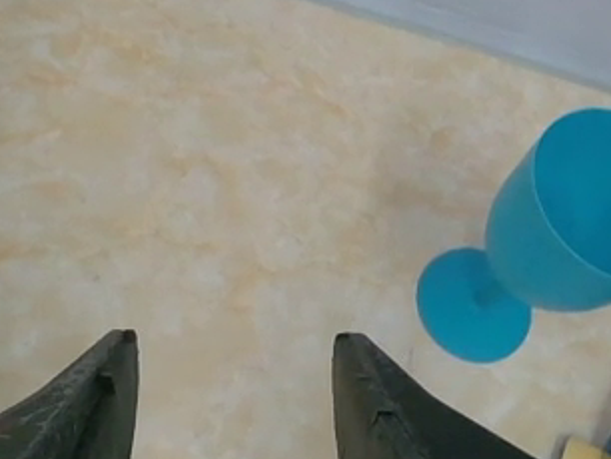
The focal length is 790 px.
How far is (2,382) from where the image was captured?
0.417 meters

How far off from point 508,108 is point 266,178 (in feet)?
0.611

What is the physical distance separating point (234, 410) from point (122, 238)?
0.122 metres

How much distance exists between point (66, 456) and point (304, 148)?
0.433 m

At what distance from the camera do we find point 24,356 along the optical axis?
1.394 ft

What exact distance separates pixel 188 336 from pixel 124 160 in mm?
120

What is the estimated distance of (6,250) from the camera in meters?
0.446

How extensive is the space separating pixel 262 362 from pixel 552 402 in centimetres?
17.8

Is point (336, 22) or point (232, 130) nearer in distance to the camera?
point (232, 130)

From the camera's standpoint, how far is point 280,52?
0.541 metres

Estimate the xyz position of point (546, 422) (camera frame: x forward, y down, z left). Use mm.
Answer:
(474, 115, -143)

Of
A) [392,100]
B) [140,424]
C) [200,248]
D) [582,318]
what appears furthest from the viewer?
[392,100]

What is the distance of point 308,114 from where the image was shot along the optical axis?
0.526 metres

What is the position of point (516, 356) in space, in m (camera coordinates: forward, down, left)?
(0.487, 0.078, -0.128)

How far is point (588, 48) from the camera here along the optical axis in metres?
0.585

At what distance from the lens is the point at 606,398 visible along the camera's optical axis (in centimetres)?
48.9

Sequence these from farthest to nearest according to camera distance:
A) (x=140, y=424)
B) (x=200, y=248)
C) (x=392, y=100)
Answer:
(x=392, y=100), (x=200, y=248), (x=140, y=424)

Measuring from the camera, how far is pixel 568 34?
578mm

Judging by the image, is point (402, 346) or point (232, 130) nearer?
point (402, 346)

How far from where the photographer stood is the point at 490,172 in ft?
1.763

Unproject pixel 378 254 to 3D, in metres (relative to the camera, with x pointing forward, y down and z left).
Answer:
(0.495, 0.016, -0.045)

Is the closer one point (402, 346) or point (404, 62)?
point (402, 346)

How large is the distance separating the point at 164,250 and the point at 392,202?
15.1 centimetres
